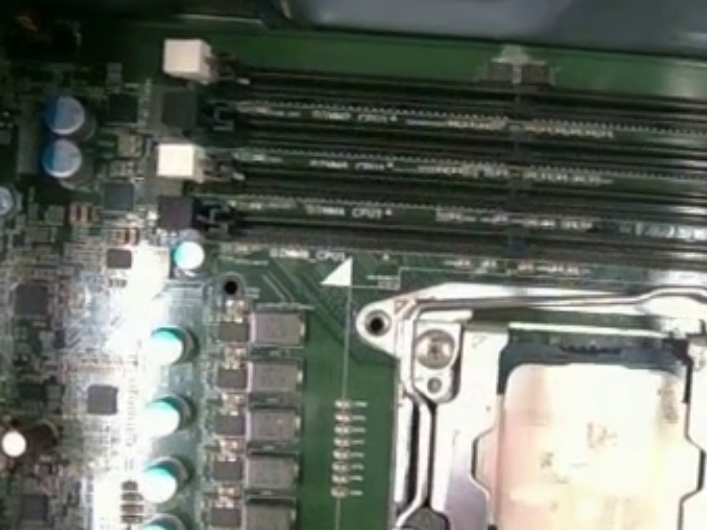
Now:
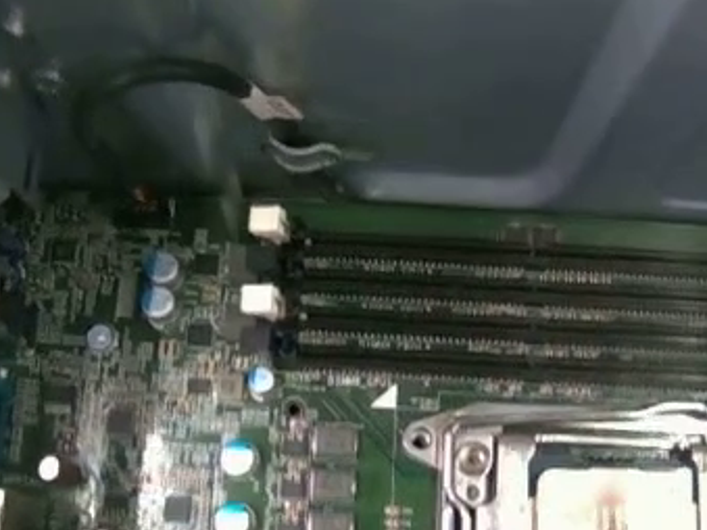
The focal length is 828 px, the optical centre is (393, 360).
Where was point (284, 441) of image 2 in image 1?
[220, 324]
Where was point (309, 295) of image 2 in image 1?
[247, 149]
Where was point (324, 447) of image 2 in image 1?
[264, 334]
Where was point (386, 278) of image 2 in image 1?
[340, 128]
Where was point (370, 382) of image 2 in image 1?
[320, 255]
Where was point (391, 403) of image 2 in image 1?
[344, 280]
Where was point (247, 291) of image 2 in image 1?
[164, 150]
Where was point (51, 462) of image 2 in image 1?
out of view
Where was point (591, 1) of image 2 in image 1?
out of view
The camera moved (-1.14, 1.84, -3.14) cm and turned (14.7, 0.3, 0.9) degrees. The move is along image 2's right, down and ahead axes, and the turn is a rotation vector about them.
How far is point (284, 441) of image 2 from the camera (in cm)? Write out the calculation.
Match in image 1: (220, 324)
Lens distortion: small
Without the rotation = (220, 324) rotated by (-14.7, -0.3, -0.9) degrees = (213, 542)
Parallax in y = 542 − 441 = 101 px
Pixels from centre = 542 − 360 = 182 px
Depth = (focal length × move down − pixels from centre × move ahead) ÷ parallax = (828 × 1.84 − 182 × (-3.14)) ÷ 101 = (1523.52 − (-571.48)) ÷ 101 = 2095 ÷ 101 = 20.7 cm
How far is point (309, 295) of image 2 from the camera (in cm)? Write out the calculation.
Match in image 1: (247, 149)
Lens distortion: small
Without the rotation = (247, 149) rotated by (-14.7, -0.3, -0.9) degrees = (245, 368)
Parallax in y = 368 − 295 = 73 px
Pixels from centre = 368 − 360 = 8 px
Depth = (focal length × move down − pixels from centre × move ahead) ÷ parallax = (828 × 1.84 − 8 × (-3.14)) ÷ 73 = (1523.52 − (-25.12)) ÷ 73 = 1548.64 ÷ 73 = 21.2 cm
